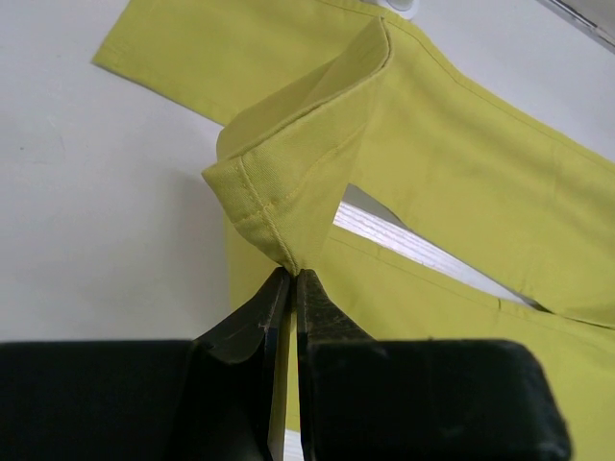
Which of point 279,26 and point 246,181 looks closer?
point 246,181

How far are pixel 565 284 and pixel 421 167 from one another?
0.24 metres

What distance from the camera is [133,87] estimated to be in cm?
34.4

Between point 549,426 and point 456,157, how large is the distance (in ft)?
1.45

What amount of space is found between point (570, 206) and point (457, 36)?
0.837 ft

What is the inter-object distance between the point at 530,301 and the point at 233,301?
0.35 meters

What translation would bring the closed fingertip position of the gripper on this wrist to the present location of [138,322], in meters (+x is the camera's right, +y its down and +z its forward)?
(-0.143, 0.059, 0.176)

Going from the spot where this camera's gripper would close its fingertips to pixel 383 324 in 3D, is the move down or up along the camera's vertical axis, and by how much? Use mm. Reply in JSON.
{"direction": "down", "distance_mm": 74}

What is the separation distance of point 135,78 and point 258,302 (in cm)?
32.5

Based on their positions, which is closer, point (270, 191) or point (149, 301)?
point (270, 191)

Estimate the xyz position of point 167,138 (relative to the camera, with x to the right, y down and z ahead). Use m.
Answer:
(-0.132, -0.090, 0.347)

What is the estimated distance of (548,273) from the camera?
0.45 metres

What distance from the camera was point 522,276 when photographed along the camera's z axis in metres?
0.44

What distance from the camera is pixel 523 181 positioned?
1.490 ft

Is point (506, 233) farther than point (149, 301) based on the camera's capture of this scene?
Yes

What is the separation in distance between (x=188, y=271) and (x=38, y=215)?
0.429ft

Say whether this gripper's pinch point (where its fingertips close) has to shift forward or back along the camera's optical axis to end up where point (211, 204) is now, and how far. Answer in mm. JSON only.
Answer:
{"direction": "forward", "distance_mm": 203}

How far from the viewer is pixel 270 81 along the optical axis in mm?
377

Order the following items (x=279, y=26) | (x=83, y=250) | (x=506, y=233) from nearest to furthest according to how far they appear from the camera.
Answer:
(x=83, y=250) → (x=279, y=26) → (x=506, y=233)

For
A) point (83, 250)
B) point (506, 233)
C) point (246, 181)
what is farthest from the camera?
point (506, 233)

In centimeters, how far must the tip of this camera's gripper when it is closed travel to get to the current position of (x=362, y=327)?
24.8

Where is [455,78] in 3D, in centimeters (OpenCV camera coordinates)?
(17.3, -18.7, 44.3)

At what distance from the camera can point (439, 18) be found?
17.64 inches

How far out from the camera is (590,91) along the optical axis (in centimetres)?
50.9

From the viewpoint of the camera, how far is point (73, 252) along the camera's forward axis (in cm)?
31.7

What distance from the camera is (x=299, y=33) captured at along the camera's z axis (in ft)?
1.28

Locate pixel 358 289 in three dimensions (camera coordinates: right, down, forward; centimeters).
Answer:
(4.9, 5.4, 38.2)
